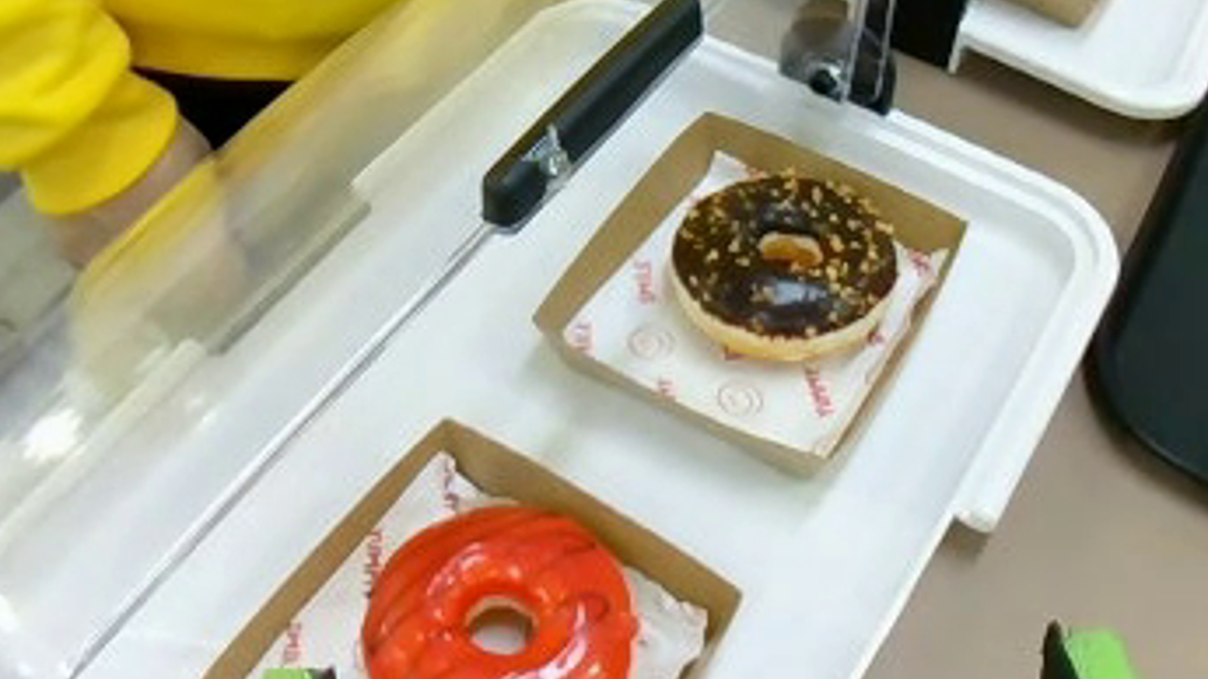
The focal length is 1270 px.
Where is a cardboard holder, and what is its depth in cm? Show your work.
Location: (926, 225)
Opposite edges: (611, 215), (903, 361)
Size in the image = sqrt((903 - 611)**2 + (361 - 215)**2) = 326 px
Real size ~ 13.5 cm
Distance from the camera = focal length * real size / size in the image = 1270 * 13.5 / 326 = 52.6 cm
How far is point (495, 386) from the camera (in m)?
0.507
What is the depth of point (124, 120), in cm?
57.5
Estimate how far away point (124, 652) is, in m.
0.431
